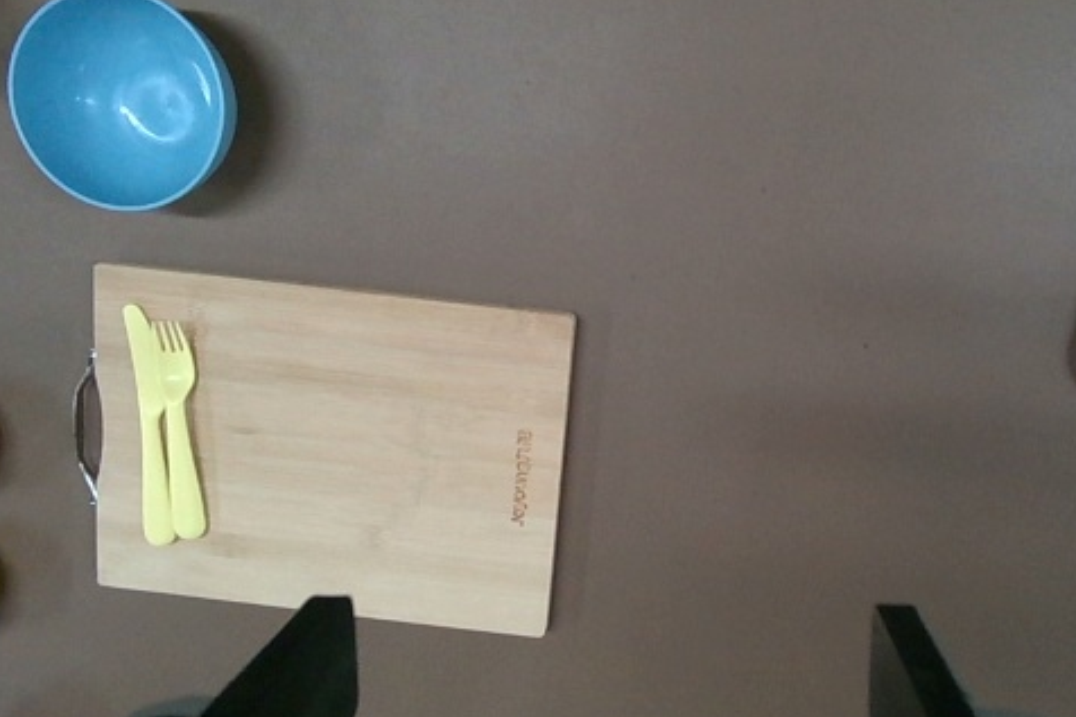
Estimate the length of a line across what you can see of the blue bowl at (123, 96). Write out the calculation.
Real size ≈ 13.2 cm
Edge pixels: (45, 171), (191, 25)
Apparent size = √((191 − 45)² + (171 − 25)²) = 206 px
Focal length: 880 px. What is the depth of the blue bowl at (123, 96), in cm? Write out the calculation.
Depth = focal length × real size / apparent size = 880 × 13.2 / 206 = 56.4 cm
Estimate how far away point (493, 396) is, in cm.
60.6
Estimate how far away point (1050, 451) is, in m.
0.62
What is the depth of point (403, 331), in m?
0.60
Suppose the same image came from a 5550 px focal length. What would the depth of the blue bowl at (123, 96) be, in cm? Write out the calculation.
Depth = focal length × real size / apparent size = 5550 × 13.2 / 206 = 355.6 cm
